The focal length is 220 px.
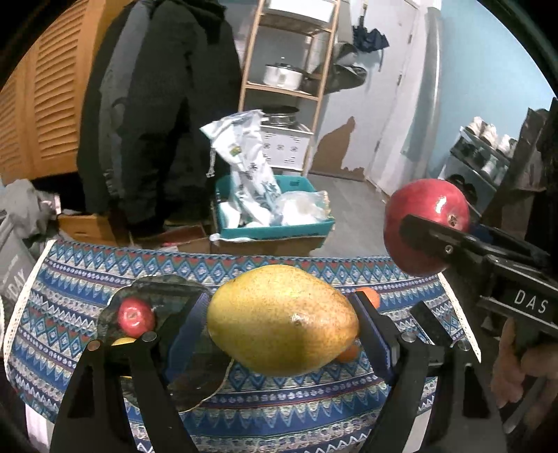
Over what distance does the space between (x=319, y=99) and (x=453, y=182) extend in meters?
0.907

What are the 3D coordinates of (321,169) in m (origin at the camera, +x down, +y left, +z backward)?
(-0.585, -0.390, -1.815)

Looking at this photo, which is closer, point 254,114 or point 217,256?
point 217,256

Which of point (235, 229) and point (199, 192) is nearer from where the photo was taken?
point (235, 229)

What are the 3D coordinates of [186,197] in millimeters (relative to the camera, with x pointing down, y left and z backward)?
(-126, 302, -656)

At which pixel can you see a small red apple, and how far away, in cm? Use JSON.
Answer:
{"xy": [135, 316], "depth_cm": 27.1}

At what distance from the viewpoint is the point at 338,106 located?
56.03 inches

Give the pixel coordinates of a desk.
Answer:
(70,279)

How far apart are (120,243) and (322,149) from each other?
1.601 metres

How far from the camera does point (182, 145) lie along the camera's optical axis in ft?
1.833

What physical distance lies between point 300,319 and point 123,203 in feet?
2.079

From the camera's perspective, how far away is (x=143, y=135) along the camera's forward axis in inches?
16.12

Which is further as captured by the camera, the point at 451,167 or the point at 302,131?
the point at 451,167

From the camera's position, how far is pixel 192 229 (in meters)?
0.814

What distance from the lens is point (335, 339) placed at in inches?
3.42

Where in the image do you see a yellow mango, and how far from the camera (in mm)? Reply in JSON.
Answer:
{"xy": [279, 321], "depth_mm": 88}

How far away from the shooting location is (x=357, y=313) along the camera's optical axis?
9.7cm

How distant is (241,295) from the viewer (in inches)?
3.90

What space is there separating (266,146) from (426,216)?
0.731 m

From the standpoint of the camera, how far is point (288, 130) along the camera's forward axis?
2.359 ft
